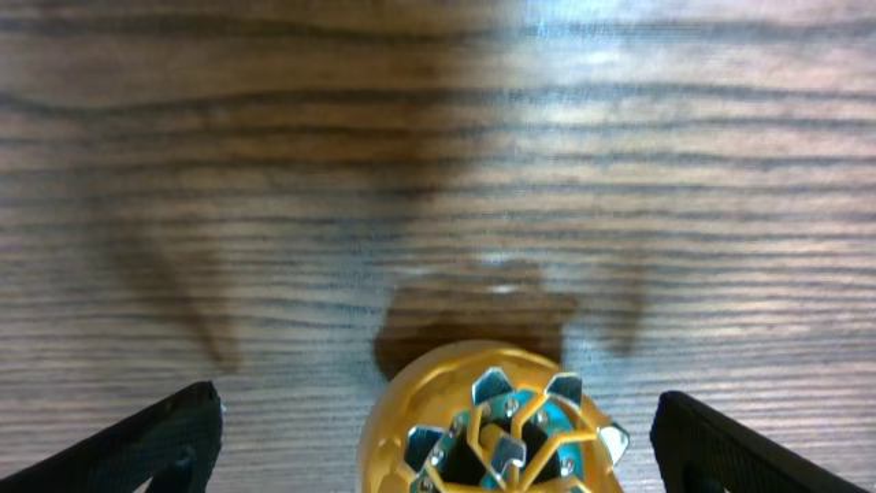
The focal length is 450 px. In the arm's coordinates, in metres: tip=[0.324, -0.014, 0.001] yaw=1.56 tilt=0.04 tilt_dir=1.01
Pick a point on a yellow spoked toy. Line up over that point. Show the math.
Yellow spoked toy: at (493, 427)
Spot straight below the gripper: (436, 405)
Error right in the image ≈ 0.011 m
Error up in the image ≈ 0.006 m, after correcting for the viewing angle (in raw pixels, the point is below the landing spot)
Image right, in the arm's axes = (cos(yaw), sin(yaw)) = (cos(1.56), sin(1.56)) = (0.011, 1.000)
Image up, in the arm's axes = (-sin(yaw), cos(yaw)) = (-1.000, 0.011)
Move = error right × image right + error up × image up = 0.011 × (0.011, 1.000) + 0.006 × (-1.000, 0.011) = (-0.006, 0.011) m
Goal = tip + move = (0.324, -0.014) + (-0.006, 0.011) = (0.318, -0.003) m
Distance to move = √((-0.006)² + 0.011²) = 0.013 m
Lined up before moving (within 0.02 m)? 0.013 < 0.02, so yes
